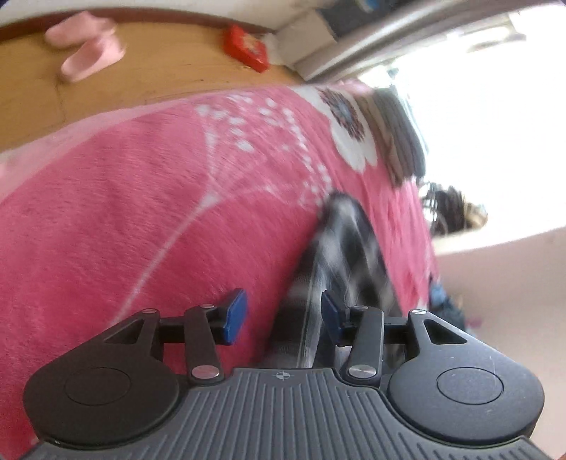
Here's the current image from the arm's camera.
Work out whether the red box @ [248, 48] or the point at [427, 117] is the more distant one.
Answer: the point at [427, 117]
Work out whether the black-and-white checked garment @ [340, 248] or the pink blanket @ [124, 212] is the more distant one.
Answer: the black-and-white checked garment
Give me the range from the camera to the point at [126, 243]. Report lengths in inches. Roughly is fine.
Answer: about 5 inches
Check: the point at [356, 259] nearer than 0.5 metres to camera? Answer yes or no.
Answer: yes
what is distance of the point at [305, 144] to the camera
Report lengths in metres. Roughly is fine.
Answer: about 0.29 metres
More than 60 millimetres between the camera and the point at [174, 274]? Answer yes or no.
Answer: yes
